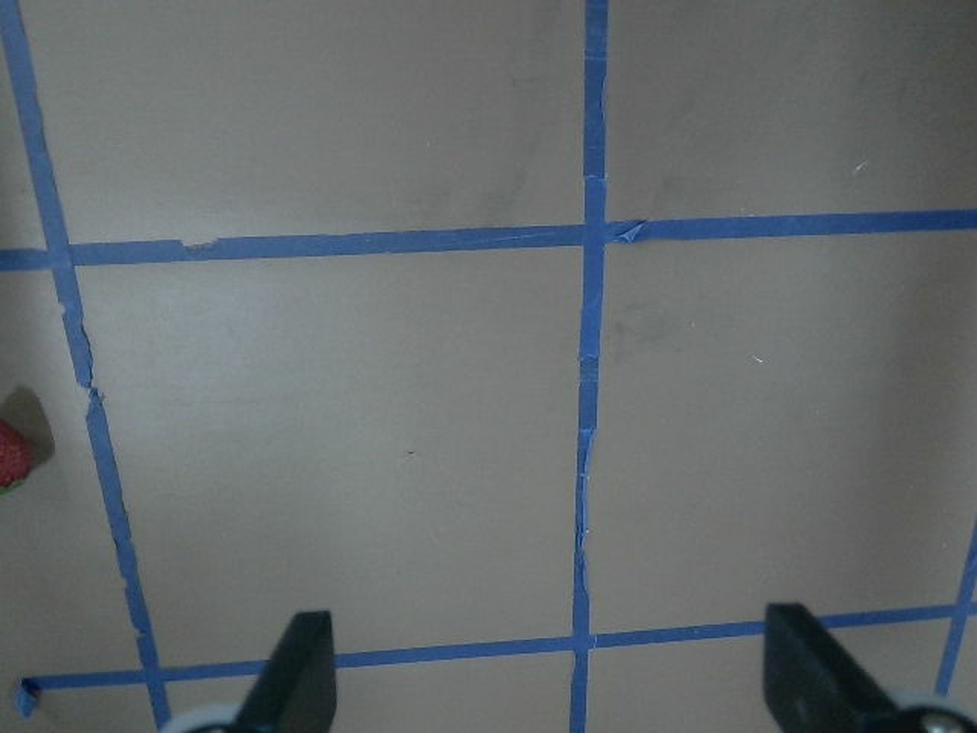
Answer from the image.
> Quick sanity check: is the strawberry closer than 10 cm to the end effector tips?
Nope.
